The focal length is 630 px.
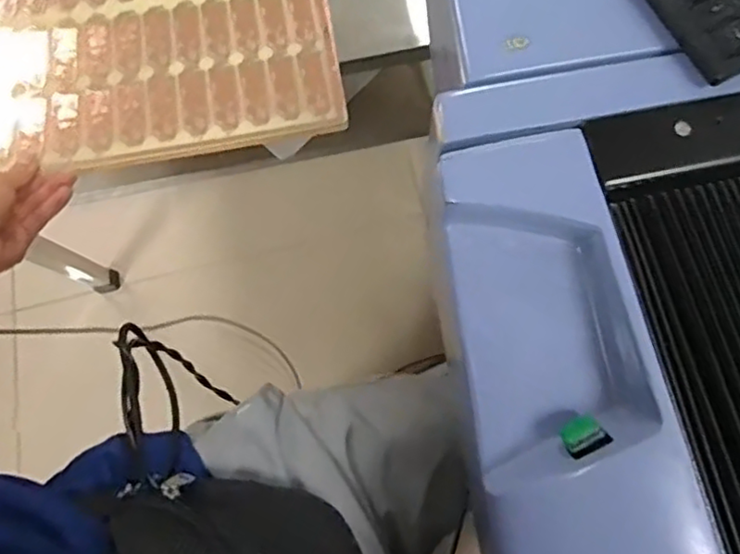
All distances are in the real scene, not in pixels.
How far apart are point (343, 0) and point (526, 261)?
1.487 ft

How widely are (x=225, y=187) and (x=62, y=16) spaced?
649 mm

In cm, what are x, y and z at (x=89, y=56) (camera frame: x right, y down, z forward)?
(-28.4, -22.9, 64.8)

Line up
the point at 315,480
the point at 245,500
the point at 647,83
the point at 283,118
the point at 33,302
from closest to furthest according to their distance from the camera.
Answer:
the point at 647,83 < the point at 245,500 < the point at 315,480 < the point at 283,118 < the point at 33,302

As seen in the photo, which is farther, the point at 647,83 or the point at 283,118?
the point at 283,118

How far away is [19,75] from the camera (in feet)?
2.105

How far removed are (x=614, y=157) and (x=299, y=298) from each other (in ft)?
3.461

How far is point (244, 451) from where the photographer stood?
49.3 centimetres

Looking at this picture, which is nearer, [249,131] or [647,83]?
[647,83]

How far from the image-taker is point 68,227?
1.230 metres

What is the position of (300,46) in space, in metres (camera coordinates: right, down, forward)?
(-0.071, -0.242, 0.637)

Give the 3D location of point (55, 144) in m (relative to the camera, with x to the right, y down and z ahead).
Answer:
(-0.295, -0.130, 0.616)

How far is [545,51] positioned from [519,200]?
87 mm

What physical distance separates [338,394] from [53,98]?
1.302ft

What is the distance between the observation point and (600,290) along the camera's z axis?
1.008 ft

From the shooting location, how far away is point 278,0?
654 millimetres

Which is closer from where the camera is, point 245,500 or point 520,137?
point 520,137

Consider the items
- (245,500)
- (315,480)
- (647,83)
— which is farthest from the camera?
(315,480)

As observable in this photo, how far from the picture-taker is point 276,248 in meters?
1.315

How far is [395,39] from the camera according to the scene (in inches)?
24.86

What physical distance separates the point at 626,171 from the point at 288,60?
0.435 metres

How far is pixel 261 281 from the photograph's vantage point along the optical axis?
4.320 ft

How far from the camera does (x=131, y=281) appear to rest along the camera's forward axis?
4.219 ft
